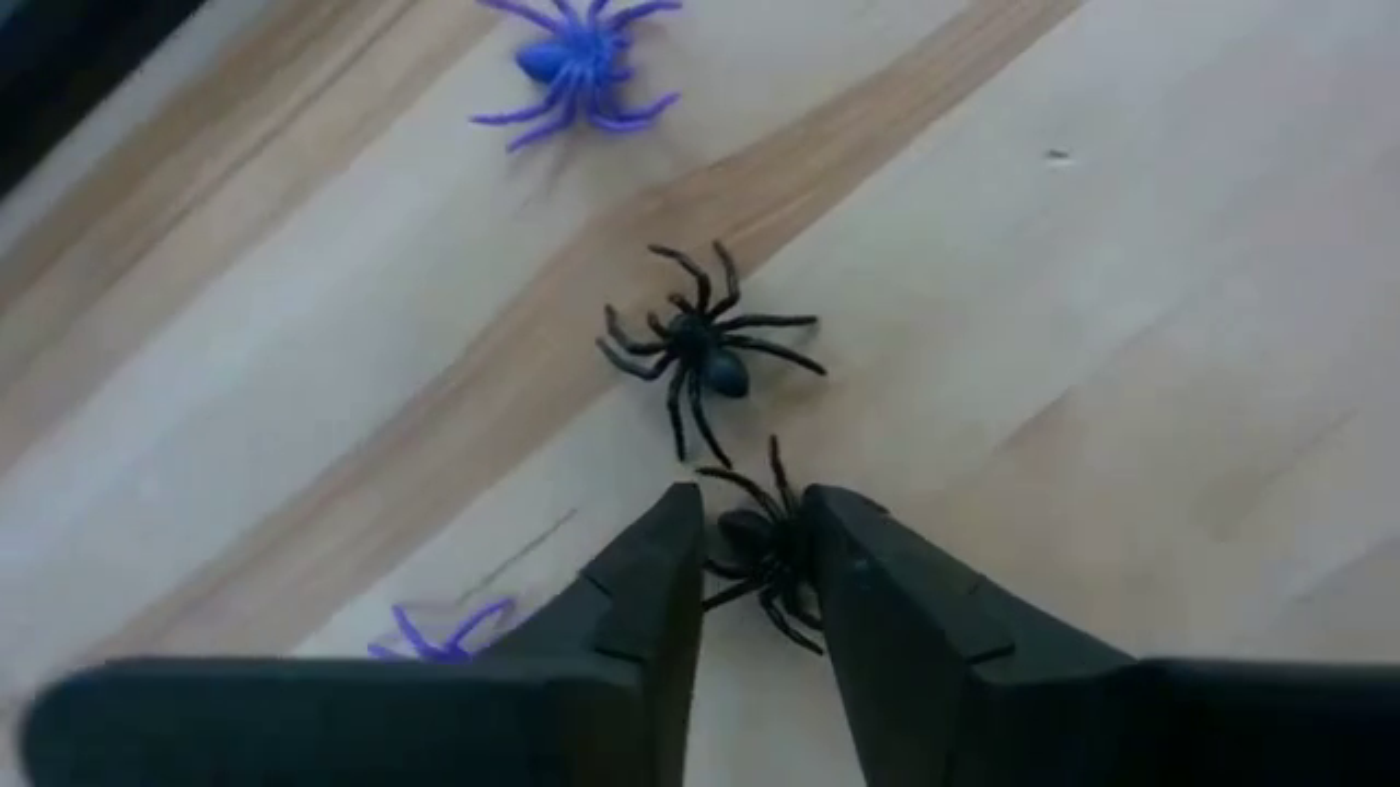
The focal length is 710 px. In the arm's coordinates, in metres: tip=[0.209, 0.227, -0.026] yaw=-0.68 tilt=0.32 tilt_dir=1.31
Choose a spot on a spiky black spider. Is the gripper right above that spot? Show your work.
Spiky black spider: pixel (766, 554)
Going straight down, the gripper lands at: (770, 523)
Error right in the picture ~ 0.000 m
Error up in the picture ~ 0.000 m
Picture right, in the arm's axes = (cos(yaw), sin(yaw)) = (cos(-0.68), sin(-0.68)) = (0.778, -0.629)
Picture up, in the arm's axes = (-sin(yaw), cos(yaw)) = (0.629, 0.778)
Move = error right * picture right + error up * picture up = 0.000 * (0.778, -0.629) + 0.000 * (0.629, 0.778) = (0.000, 0.000) m
Goal = tip + move = (0.209, 0.227) + (0.000, 0.000) = (0.209, 0.227) m
Length of the move = sqrt(0.000**2 + 0.000**2) = 0.000 m
Lined up (within 0.02 m)? 0.000 < 0.02, so yes
